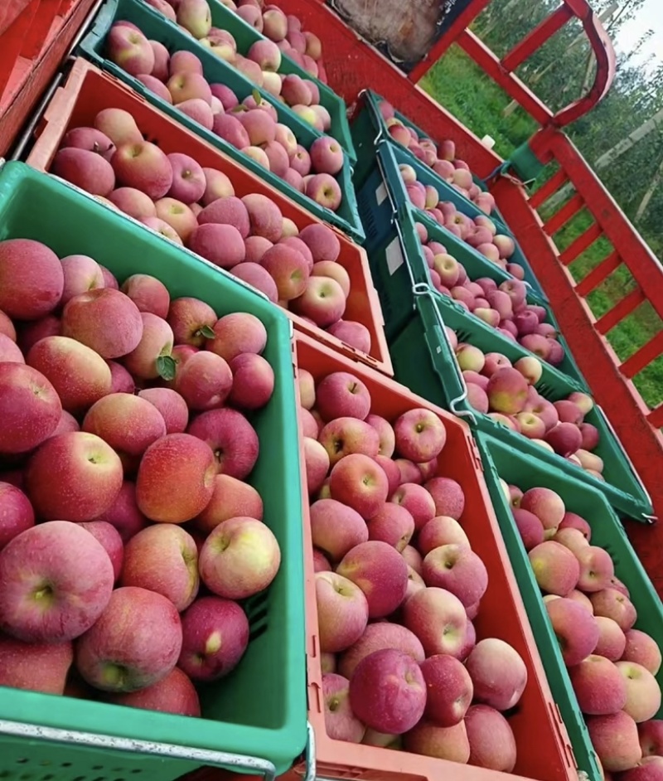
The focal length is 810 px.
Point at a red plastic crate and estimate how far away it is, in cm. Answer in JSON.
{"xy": [179, 138], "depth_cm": 109.8}
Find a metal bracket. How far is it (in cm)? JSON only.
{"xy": [445, 337], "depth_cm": 123.8}
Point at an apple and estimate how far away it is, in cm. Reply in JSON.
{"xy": [131, 642], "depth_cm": 64.1}
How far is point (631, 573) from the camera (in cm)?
117.3
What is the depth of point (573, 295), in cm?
172.4
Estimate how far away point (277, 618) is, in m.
0.705
